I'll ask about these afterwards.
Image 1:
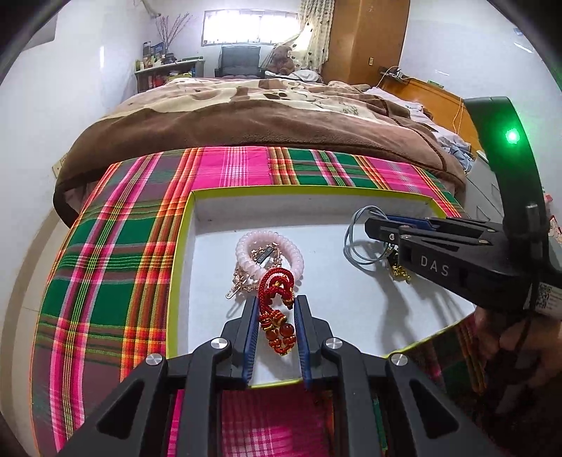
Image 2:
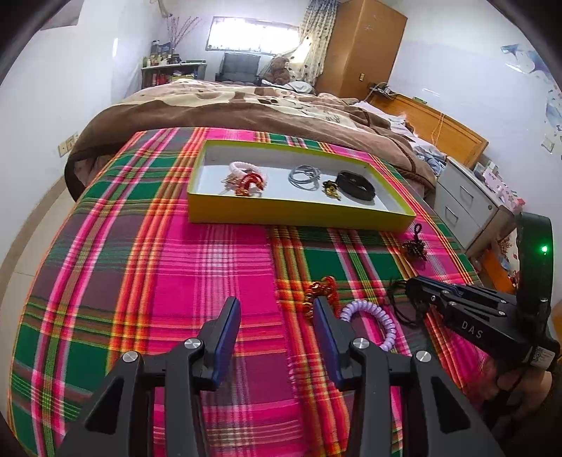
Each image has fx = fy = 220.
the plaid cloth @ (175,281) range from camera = 15.2 cm
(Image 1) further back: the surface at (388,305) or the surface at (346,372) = The surface at (388,305)
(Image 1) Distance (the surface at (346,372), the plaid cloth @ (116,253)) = 19.6 cm
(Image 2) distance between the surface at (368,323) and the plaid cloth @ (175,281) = 15.9 cm
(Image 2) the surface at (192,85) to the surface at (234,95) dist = 36.3 cm
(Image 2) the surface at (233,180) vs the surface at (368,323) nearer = The surface at (368,323)
